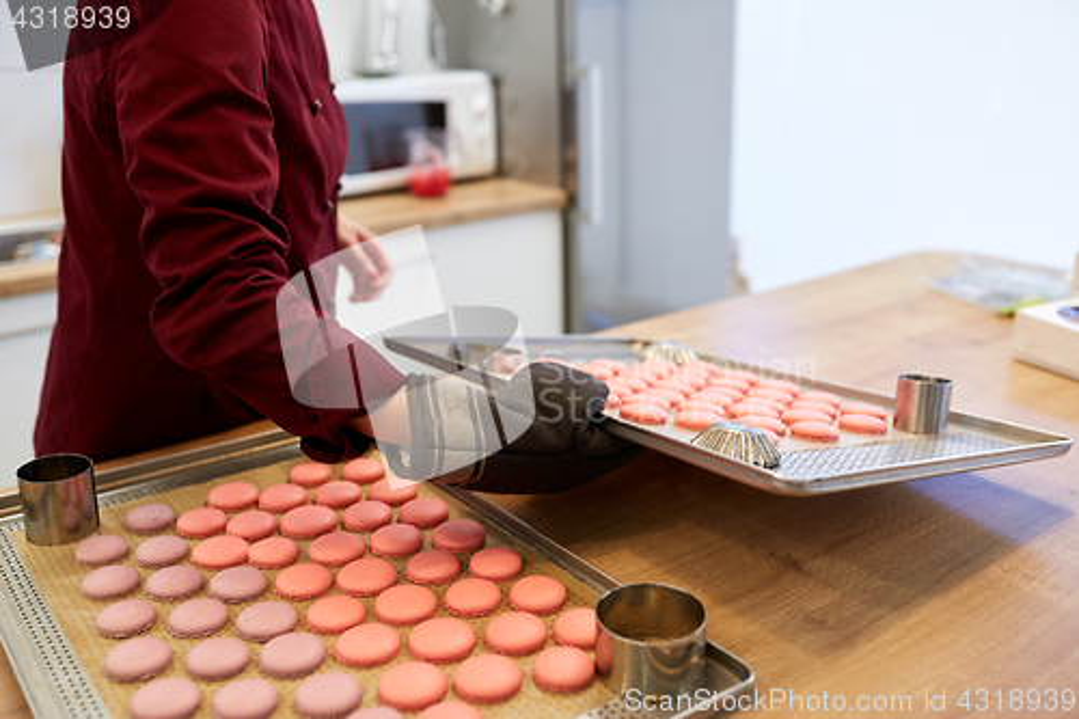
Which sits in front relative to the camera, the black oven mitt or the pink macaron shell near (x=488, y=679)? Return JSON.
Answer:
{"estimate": "pink macaron shell"}
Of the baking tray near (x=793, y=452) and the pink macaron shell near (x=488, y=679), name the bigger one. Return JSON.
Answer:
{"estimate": "baking tray"}
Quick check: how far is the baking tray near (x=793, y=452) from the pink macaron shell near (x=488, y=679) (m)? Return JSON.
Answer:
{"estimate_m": 0.36}
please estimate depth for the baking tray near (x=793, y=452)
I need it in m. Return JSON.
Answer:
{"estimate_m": 1.11}
